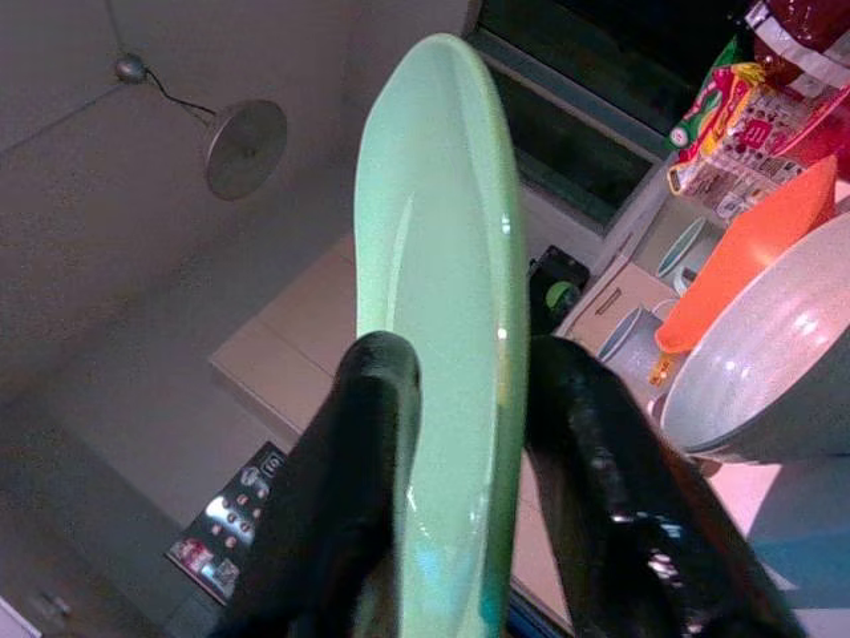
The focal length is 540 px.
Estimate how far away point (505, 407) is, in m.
0.072
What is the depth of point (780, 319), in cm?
30.0
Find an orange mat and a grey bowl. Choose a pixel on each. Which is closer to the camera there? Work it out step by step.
Orange mat: at (745, 246), depth ≈ 46.0 cm
Grey bowl: at (770, 360), depth ≈ 29.9 cm
Compare the depths: 29.9 < 46.0
Closer to the camera: grey bowl
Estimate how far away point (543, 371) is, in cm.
7.8
